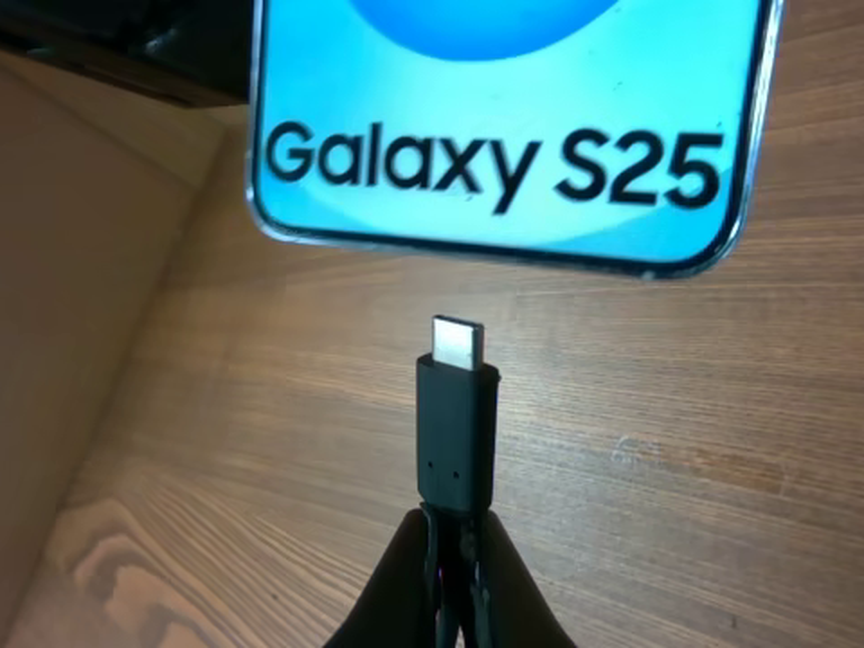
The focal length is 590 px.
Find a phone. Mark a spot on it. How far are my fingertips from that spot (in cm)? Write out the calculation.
Where the fingertips would meet: pixel (452, 536), depth ≈ 9.5 cm
Phone: pixel (524, 132), depth ≈ 7.6 cm
Ahead = object depth - fingertip depth = 7.6 - 9.5 = -1.9 cm
Right of the fingertips ≈ 0.9 cm
Down from the fingertips ≈ -6.0 cm
Distance = √(ahead² + right² + down²) = √((-1.9)² + 0.9² + (-6.0)²) = 6.4 cm
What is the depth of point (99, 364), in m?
0.790
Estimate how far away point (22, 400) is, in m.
0.718
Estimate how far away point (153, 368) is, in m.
0.758
